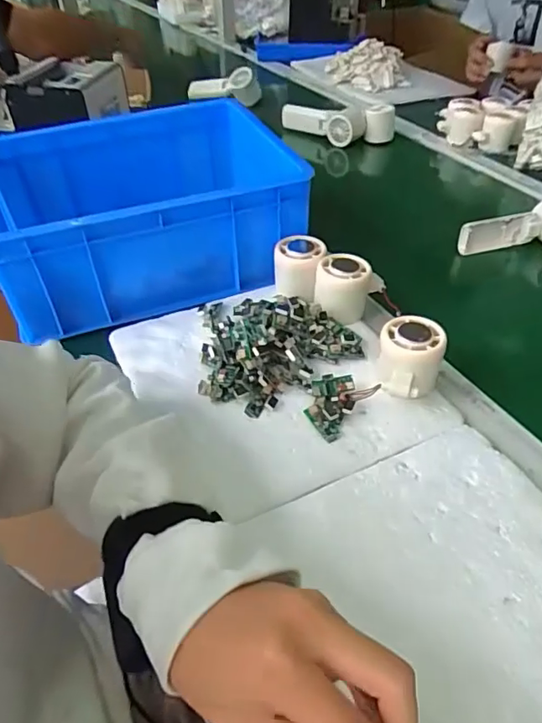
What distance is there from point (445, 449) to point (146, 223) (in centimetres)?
34.8

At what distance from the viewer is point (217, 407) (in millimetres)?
461

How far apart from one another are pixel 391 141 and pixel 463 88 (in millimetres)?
344

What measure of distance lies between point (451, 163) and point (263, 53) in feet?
2.545

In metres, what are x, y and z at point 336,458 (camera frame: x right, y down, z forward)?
(0.054, 0.080, 0.421)

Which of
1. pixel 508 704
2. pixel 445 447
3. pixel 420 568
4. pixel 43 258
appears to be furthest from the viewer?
pixel 43 258

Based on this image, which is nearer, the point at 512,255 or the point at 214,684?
the point at 214,684

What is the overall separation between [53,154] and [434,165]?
0.703 metres

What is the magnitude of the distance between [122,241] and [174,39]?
176.3 cm

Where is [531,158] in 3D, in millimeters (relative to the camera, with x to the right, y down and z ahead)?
(442, -341, 904)

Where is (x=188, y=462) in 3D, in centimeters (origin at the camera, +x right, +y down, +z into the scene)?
(-6.6, 8.1, 41.2)

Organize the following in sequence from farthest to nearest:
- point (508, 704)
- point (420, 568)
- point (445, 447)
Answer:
point (445, 447) > point (420, 568) > point (508, 704)

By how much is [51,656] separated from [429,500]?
284 mm

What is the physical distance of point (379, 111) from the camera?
992mm

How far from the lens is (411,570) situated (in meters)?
0.347

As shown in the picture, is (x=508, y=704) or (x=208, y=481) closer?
(x=508, y=704)

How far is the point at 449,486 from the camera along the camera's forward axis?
40.1 cm

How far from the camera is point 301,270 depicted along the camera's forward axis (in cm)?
54.7

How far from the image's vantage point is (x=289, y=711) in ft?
0.658

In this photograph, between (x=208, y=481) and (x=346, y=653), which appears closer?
(x=346, y=653)

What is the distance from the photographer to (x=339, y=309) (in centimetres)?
58.5

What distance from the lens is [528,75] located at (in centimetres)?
116.6
